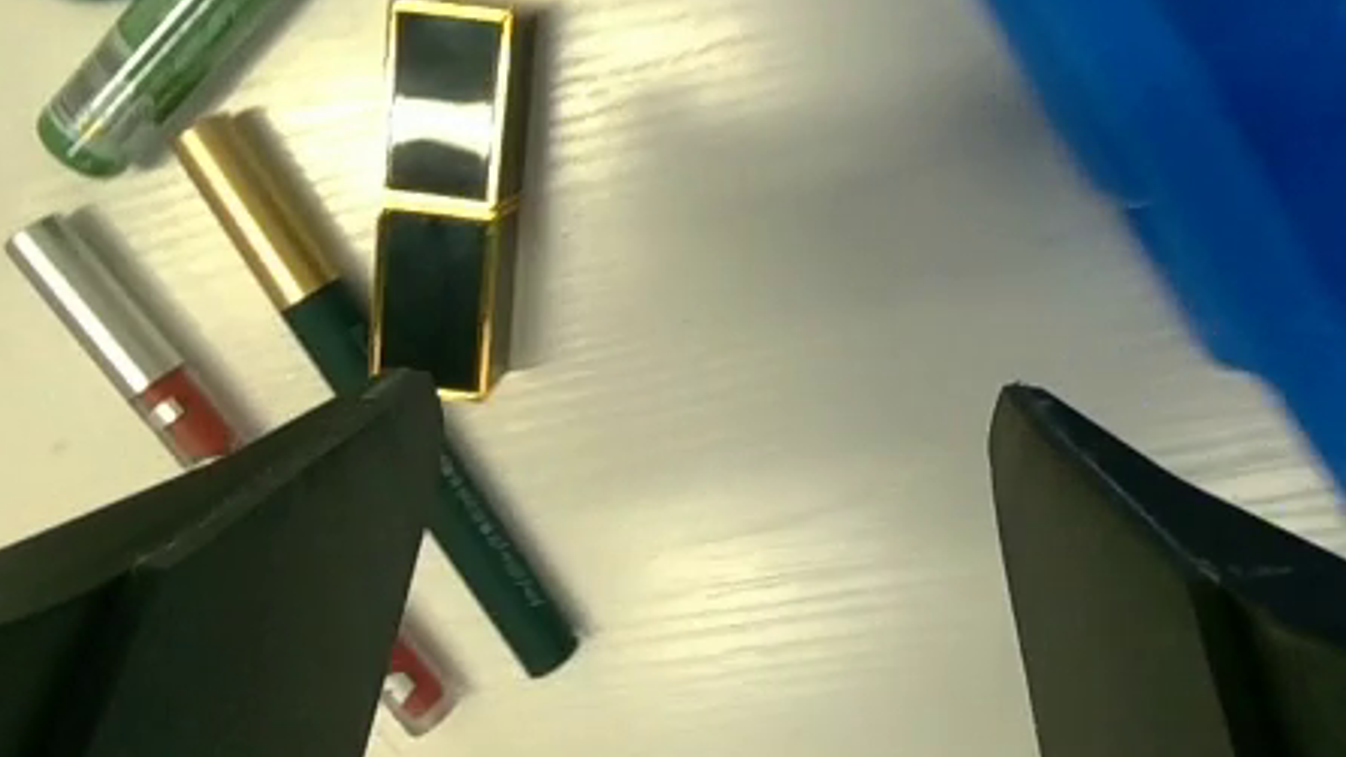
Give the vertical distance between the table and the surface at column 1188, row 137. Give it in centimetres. Approximately 8.0 cm
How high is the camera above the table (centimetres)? Approximately 23.2 cm
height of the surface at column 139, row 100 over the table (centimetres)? Approximately 1.6 cm
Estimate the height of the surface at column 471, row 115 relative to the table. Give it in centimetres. Approximately 2.1 cm
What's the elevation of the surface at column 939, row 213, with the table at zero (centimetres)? Approximately 0.0 cm
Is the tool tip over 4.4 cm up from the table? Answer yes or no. Yes
